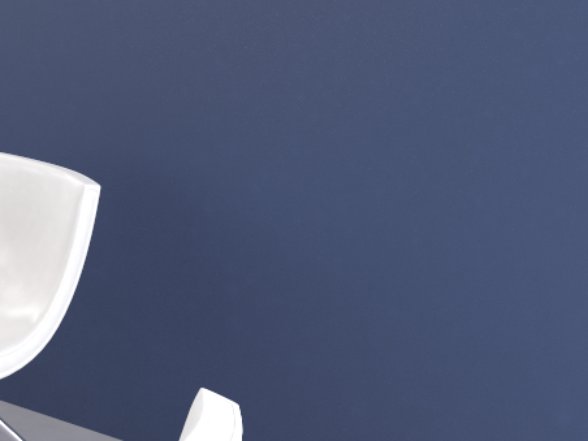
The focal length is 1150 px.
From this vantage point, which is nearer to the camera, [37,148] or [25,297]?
[25,297]

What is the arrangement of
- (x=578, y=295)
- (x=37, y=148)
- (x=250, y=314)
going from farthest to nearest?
(x=37, y=148), (x=250, y=314), (x=578, y=295)

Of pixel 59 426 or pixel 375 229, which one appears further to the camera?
pixel 59 426

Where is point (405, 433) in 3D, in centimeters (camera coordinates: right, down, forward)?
(27, 51, 273)

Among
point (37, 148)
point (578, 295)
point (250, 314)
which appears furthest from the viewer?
point (37, 148)

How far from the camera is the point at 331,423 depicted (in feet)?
9.25

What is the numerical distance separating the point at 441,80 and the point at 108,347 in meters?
1.18

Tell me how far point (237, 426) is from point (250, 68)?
58.6 inches

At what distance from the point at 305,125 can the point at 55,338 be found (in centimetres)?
98

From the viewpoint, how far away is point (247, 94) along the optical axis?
277 cm

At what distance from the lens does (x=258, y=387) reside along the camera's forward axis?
2899 millimetres

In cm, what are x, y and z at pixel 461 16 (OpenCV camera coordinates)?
(36, -44, 249)

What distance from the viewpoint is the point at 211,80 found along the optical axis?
9.22 ft

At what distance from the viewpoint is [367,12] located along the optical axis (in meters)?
2.59

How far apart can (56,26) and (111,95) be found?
0.76 feet

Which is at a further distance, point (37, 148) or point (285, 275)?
point (37, 148)

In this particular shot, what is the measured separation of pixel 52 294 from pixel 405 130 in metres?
0.85

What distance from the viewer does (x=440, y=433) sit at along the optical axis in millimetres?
2688

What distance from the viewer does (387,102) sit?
261 centimetres

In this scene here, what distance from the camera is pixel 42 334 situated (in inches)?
96.9

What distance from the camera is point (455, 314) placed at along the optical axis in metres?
2.62

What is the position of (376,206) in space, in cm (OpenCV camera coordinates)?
(19, -3, 266)

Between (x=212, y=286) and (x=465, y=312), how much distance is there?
0.67 metres
